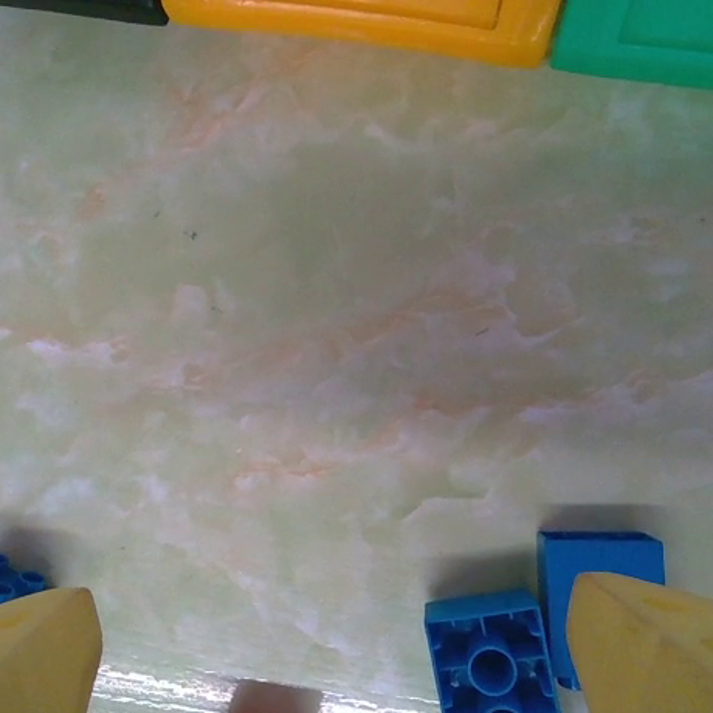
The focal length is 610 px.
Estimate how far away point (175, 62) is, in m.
0.23
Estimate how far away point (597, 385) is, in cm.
18.8
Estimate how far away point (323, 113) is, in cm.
21.2
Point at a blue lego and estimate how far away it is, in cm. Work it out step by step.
Position in the image: (496, 693)
Endpoints: (436, 685), (548, 662)
Size in pixels = √((548 - 436)² + (685 - 662)²) = 114 px
Physical size ≈ 3.2 cm
Depth = focal length × physical size / size in pixels = 610 × 3.2 / 114 = 17.1 cm
